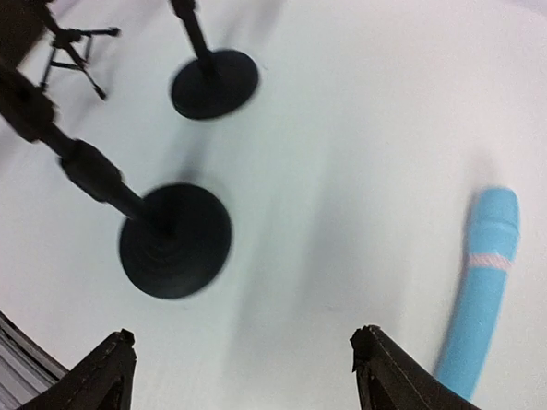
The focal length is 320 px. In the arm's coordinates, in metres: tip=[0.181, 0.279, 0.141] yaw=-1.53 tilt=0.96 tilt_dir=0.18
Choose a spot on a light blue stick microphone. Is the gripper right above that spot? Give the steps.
Light blue stick microphone: pixel (482, 290)
Going straight down, the gripper lands at: (283, 345)
Gap right in the image ≈ 0.155 m
Gap up in the image ≈ 0.017 m
Image right, in the arm's axes = (cos(yaw), sin(yaw)) = (cos(-1.53), sin(-1.53)) = (0.041, -0.999)
Image up, in the arm's axes = (-sin(yaw), cos(yaw)) = (0.999, 0.041)
Move = gap right * image right + gap up * image up = 0.155 * (0.041, -0.999) + 0.017 * (0.999, 0.041) = (0.023, -0.154) m
Goal = tip + move = (0.181, 0.279) + (0.023, -0.154) = (0.204, 0.125) m
Length of the move = sqrt(0.023^2 + (-0.154)^2) = 0.156 m
Lined up (within 0.02 m)? 0.156 >= 0.02, so no
